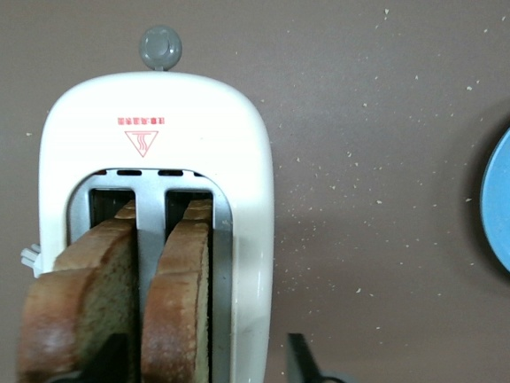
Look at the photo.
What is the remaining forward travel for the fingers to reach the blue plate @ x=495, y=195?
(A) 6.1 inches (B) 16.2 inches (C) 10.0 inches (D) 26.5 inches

(A)

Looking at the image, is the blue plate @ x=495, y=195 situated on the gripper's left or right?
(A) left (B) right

(B)

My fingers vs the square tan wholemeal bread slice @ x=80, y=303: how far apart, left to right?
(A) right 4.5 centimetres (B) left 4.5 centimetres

(B)

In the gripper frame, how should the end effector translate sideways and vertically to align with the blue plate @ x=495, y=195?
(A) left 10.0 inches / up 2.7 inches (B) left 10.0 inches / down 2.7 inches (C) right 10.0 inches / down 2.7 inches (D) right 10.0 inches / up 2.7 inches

(D)

